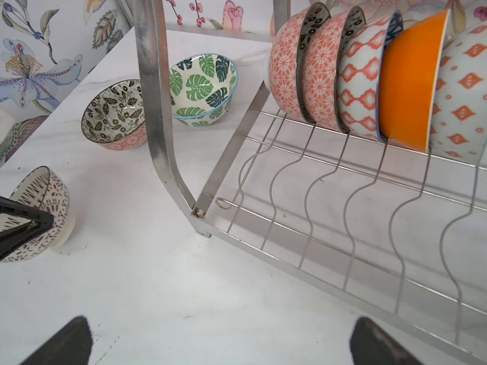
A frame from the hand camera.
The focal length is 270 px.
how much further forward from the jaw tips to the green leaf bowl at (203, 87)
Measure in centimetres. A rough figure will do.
about 39 cm
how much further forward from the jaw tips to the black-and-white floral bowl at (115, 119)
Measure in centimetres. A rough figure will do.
about 37 cm
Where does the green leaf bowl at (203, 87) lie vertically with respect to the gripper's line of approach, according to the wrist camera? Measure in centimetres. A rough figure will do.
up: 2 cm
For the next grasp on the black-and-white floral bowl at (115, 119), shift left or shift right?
left
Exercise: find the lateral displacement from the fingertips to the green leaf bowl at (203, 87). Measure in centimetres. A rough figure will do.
left: 3 cm
